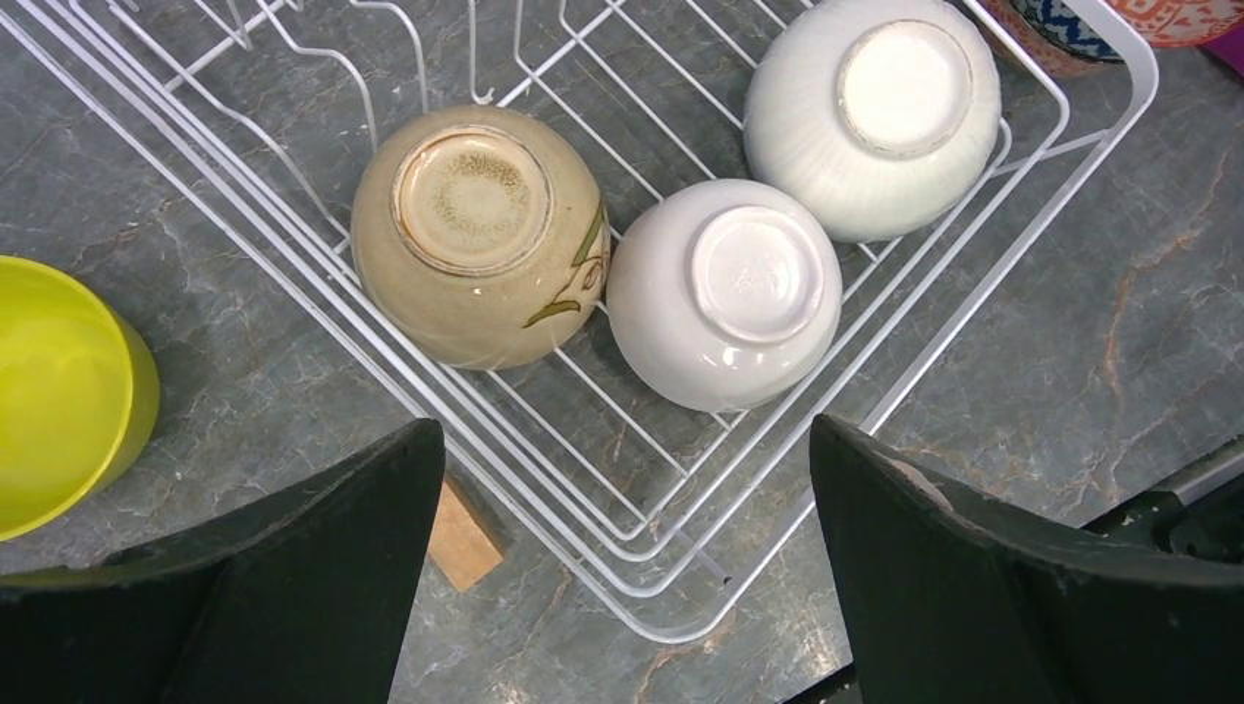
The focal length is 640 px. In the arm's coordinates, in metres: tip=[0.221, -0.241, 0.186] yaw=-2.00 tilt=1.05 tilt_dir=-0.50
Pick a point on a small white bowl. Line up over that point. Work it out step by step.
Small white bowl: pixel (726, 294)
Spot straight below the gripper: (584, 448)
Gap right in the image ≈ 0.054 m
Gap up in the image ≈ 0.061 m
Image right, in the arm's axes = (cos(yaw), sin(yaw)) = (cos(-2.00), sin(-2.00)) = (-0.416, -0.909)
Image up, in the arm's axes = (-sin(yaw), cos(yaw)) = (0.909, -0.416)
Move = gap right * image right + gap up * image up = 0.054 * (-0.416, -0.909) + 0.061 * (0.909, -0.416) = (0.033, -0.074) m
New position = tip + move = (0.221, -0.241) + (0.033, -0.074) = (0.254, -0.315) m
Distance to move = sqrt(0.033^2 + (-0.074)^2) = 0.081 m
Lined up before moving (within 0.02 m)? 0.081 >= 0.02, so no
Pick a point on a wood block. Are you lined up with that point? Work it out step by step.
Wood block: pixel (465, 531)
Spot straight below the gripper: (584, 448)
Gap right in the image ≈ -0.054 m
Gap up in the image ≈ -0.038 m
Image right, in the arm's axes = (cos(yaw), sin(yaw)) = (cos(-2.00), sin(-2.00)) = (-0.416, -0.909)
Image up, in the arm's axes = (-sin(yaw), cos(yaw)) = (0.909, -0.416)
Move = gap right * image right + gap up * image up = -0.054 * (-0.416, -0.909) + (-0.038) * (0.909, -0.416) = (-0.012, 0.065) m
New position = tip + move = (0.221, -0.241) + (-0.012, 0.065) = (0.209, -0.176) m
Distance to move = sqrt((-0.012)^2 + 0.065^2) = 0.066 m
Lined up (within 0.02 m)? 0.066 >= 0.02, so no
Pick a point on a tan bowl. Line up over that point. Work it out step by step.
Tan bowl: pixel (477, 235)
Spot straight below the gripper: (584, 448)
Gap right in the image ≈ -0.045 m
Gap up in the image ≈ 0.077 m
Image right, in the arm's axes = (cos(yaw), sin(yaw)) = (cos(-2.00), sin(-2.00)) = (-0.416, -0.909)
Image up, in the arm's axes = (-sin(yaw), cos(yaw)) = (0.909, -0.416)
Move = gap right * image right + gap up * image up = -0.045 * (-0.416, -0.909) + 0.077 * (0.909, -0.416) = (0.089, 0.009) m
New position = tip + move = (0.221, -0.241) + (0.089, 0.009) = (0.310, -0.232) m
Distance to move = sqrt(0.089^2 + 0.009^2) = 0.089 m
Lined up before moving (within 0.02 m)? 0.089 >= 0.02, so no
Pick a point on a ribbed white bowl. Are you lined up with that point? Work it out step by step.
Ribbed white bowl: pixel (873, 110)
Spot straight below the gripper: (584, 448)
Gap right in the image ≈ 0.112 m
Gap up in the image ≈ 0.134 m
Image right, in the arm's axes = (cos(yaw), sin(yaw)) = (cos(-2.00), sin(-2.00)) = (-0.416, -0.909)
Image up, in the arm's axes = (-sin(yaw), cos(yaw)) = (0.909, -0.416)
Move = gap right * image right + gap up * image up = 0.112 * (-0.416, -0.909) + 0.134 * (0.909, -0.416) = (0.075, -0.158) m
New position = tip + move = (0.221, -0.241) + (0.075, -0.158) = (0.296, -0.399) m
Distance to move = sqrt(0.075^2 + (-0.158)^2) = 0.175 m
Lined up (within 0.02 m)? 0.175 >= 0.02, so no
